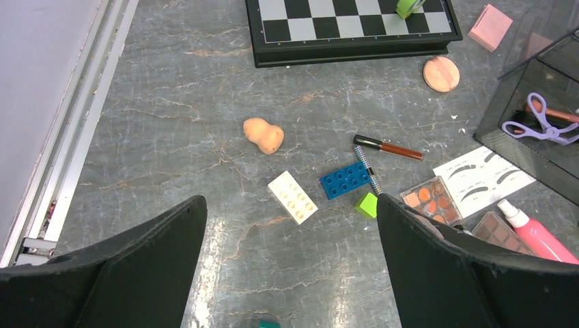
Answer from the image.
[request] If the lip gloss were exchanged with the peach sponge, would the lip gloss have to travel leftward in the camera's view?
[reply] yes
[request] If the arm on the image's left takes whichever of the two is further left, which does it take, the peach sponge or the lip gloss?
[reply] the peach sponge
